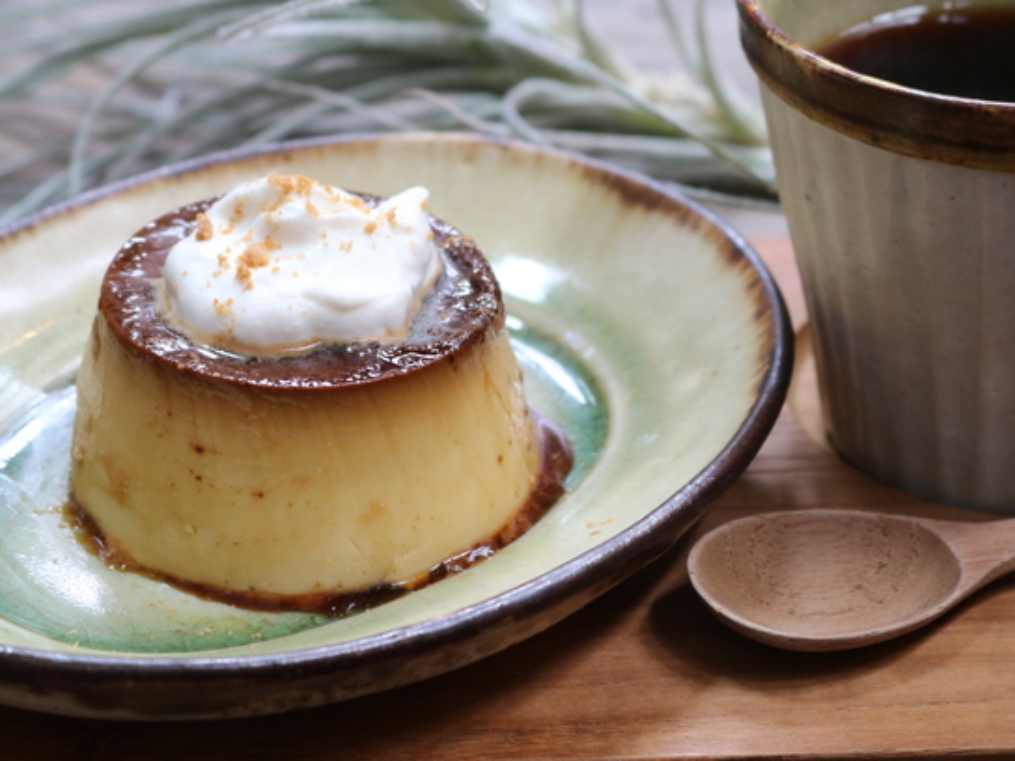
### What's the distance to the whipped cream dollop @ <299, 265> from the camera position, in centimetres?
31.9

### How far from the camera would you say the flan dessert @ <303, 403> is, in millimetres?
306

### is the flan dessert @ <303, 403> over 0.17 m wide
nope

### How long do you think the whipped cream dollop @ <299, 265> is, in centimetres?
4.2

